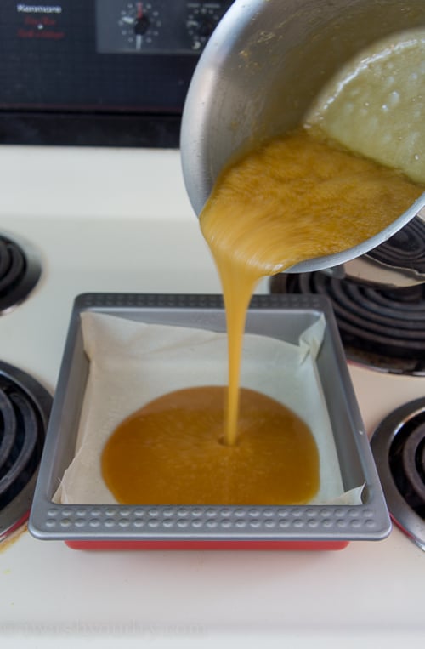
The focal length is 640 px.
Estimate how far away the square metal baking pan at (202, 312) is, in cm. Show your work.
Edge pixels: (29, 520), (389, 520)
True size ≈ 26.5 cm
Size in the image = 389 - 29 = 360 px
Distance from the camera = focal length * true size / size in the image = 640 * 26.5 / 360 = 47.1 cm
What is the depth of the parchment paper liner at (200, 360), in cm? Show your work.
Edge pixels: (57, 488), (363, 490)
True size ≈ 34.0 cm
Size in the image = sqrt((363 - 57)^2 + (490 - 488)^2) = 306 px
Distance from the camera = focal length * true size / size in the image = 640 * 34.0 / 306 = 71.1 cm
